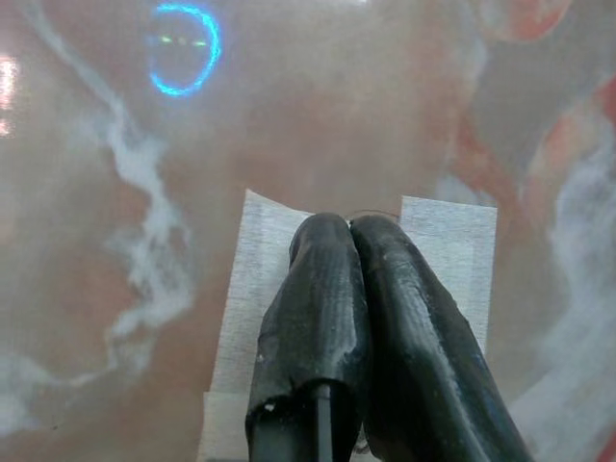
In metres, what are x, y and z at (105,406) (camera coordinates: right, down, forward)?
(-0.060, 0.054, 0.113)

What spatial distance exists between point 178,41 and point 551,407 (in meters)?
0.179

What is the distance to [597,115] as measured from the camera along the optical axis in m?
0.138

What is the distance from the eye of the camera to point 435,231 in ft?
0.422

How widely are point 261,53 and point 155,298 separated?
7.9cm

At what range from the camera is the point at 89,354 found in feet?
0.364

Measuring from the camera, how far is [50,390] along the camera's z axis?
0.360 feet

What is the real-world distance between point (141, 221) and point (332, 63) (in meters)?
0.074

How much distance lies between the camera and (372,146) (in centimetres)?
12.3

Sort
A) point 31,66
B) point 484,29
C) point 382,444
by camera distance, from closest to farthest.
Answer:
point 382,444, point 31,66, point 484,29

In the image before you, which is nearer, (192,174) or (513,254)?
(192,174)

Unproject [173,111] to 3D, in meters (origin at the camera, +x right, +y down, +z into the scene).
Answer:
(-0.039, -0.032, 0.111)

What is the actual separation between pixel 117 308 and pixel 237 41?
0.280 feet

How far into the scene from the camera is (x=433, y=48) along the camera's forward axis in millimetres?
125

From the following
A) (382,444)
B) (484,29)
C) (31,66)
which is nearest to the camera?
(382,444)

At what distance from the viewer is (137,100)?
109 millimetres

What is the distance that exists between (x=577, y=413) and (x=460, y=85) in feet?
0.427

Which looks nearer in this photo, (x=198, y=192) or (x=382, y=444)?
(x=382, y=444)

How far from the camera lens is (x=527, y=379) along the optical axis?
140mm

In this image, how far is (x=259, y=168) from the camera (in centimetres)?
11.7

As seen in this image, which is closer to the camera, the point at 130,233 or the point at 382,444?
the point at 382,444

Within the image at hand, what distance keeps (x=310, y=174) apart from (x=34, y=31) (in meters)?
0.084

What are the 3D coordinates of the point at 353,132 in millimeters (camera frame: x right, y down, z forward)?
(14, -29, 121)
